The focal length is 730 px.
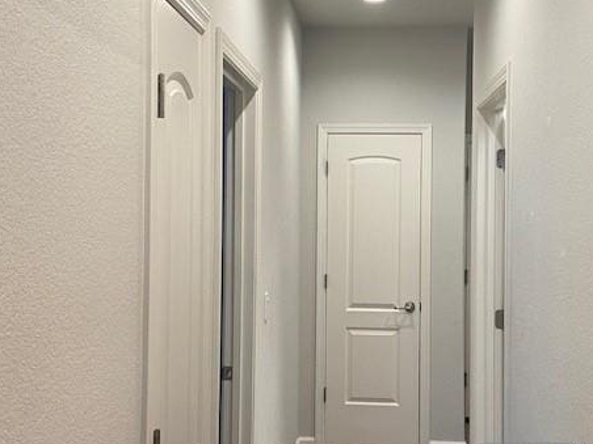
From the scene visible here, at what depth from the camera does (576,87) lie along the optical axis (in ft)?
5.78

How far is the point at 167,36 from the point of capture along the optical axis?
1611mm

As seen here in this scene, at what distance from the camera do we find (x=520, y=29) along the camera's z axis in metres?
2.44

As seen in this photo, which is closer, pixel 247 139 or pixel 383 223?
pixel 247 139

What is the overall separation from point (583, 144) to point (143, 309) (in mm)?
1072

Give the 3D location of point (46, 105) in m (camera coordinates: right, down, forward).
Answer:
(-0.34, -0.16, 1.01)

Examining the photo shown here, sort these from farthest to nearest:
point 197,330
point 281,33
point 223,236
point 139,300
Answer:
point 281,33 → point 223,236 → point 197,330 → point 139,300

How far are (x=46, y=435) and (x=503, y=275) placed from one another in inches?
96.5

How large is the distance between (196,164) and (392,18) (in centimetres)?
303

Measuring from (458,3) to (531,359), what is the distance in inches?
100

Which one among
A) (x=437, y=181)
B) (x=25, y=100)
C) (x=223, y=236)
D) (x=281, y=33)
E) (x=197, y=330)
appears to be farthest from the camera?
(x=437, y=181)

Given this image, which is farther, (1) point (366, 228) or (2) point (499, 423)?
(1) point (366, 228)

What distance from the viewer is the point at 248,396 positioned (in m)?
2.88

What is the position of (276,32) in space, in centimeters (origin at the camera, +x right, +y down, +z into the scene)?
(-10, -93, 355)

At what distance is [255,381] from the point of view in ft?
9.57

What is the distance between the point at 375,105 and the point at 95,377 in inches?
153

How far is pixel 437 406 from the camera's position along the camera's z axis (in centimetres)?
489

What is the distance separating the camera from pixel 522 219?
2.42 metres

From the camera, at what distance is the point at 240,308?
9.37 ft

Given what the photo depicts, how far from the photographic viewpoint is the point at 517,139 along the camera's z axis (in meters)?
2.50

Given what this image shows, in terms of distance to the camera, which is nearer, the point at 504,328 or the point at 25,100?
the point at 25,100

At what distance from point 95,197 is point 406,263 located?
12.6ft

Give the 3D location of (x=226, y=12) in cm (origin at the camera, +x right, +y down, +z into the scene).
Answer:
(-22, -66, 230)
